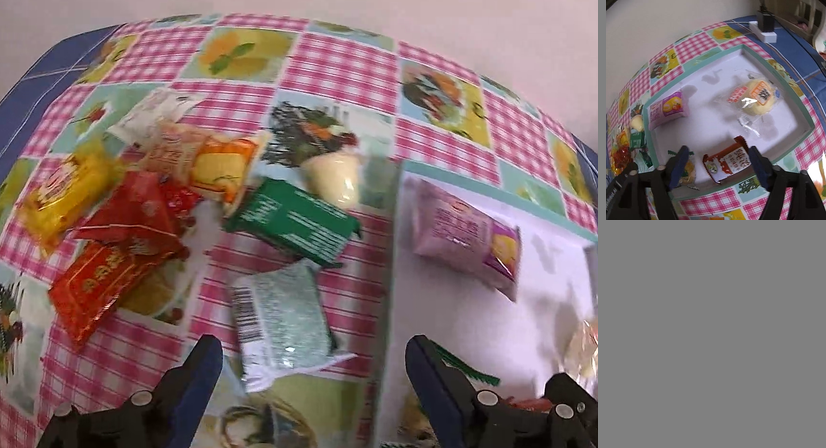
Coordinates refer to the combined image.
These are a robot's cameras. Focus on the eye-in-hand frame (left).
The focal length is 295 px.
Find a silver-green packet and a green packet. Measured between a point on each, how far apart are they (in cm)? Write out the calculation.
Silver-green packet: at (280, 321), depth: about 16.1 cm
Green packet: at (294, 220), depth: about 18.4 cm
Gap across the image: about 5.9 cm
Depth gap = 18.4 - 16.1 = 2.3 cm
Total distance = sqrt(gap across the image^2 + depth gap^2) = sqrt(5.9^2 + 2.3^2) = 6.3 cm
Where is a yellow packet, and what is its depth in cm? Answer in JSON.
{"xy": [69, 192], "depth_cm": 16.0}
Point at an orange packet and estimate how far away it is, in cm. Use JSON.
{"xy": [222, 163], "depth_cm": 18.2}
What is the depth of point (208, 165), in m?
0.181
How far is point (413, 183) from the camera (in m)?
0.216
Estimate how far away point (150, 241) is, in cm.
16.2
